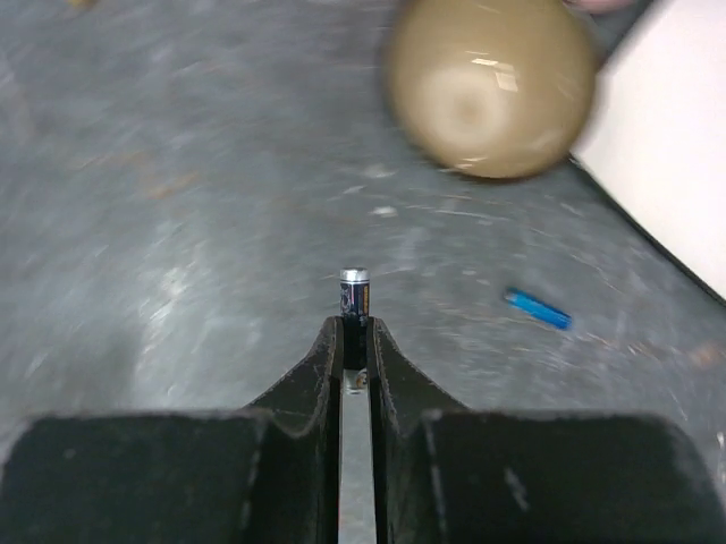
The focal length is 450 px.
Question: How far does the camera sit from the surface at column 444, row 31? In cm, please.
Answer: 22.0

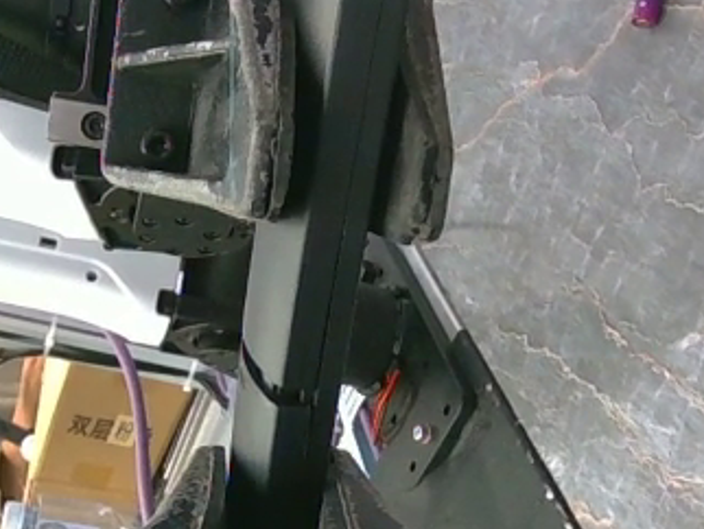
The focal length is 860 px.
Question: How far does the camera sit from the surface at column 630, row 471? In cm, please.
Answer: 32.5

